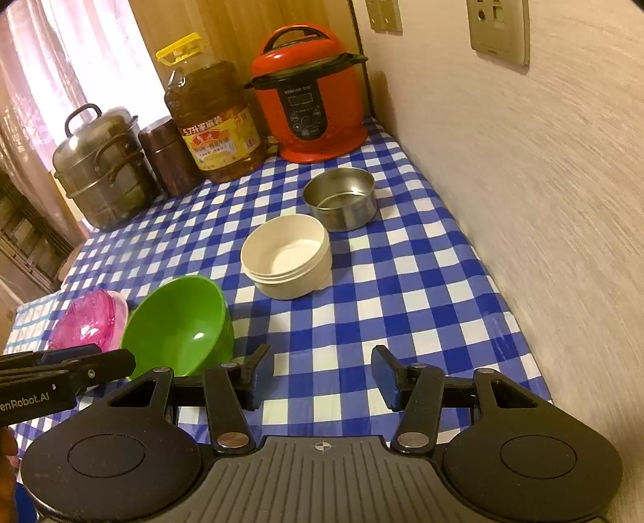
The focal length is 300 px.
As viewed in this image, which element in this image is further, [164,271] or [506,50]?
[164,271]

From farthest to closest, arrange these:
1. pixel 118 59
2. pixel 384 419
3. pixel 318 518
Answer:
pixel 118 59 → pixel 384 419 → pixel 318 518

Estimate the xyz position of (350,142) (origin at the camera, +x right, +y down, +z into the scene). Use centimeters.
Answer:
(6.2, -25.4, 62.2)

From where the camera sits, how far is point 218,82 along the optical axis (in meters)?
0.53

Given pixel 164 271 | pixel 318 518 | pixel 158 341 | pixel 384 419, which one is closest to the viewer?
pixel 318 518

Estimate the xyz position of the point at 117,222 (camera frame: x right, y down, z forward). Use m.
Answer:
(-0.543, -0.112, 0.683)

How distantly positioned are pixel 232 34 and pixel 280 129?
1.034ft

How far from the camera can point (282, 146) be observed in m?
0.69

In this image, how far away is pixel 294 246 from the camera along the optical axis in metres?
0.46

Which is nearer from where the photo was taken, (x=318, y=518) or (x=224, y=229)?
(x=318, y=518)

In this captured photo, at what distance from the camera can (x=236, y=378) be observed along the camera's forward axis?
0.09 meters

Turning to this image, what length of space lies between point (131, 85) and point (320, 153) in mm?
1427

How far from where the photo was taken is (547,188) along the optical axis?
200 millimetres

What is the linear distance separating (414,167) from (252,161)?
0.36m

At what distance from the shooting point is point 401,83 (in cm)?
48.6

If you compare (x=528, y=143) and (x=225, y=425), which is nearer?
(x=225, y=425)

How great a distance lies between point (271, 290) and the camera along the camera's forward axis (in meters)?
0.38

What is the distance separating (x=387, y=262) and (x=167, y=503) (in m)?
0.38

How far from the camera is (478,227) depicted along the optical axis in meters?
0.36

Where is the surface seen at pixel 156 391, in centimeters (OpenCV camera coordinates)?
(-4.6, 3.5, 7.0)

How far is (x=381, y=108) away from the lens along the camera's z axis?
2.222 ft

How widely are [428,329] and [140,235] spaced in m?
0.64

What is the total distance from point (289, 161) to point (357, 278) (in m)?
0.39
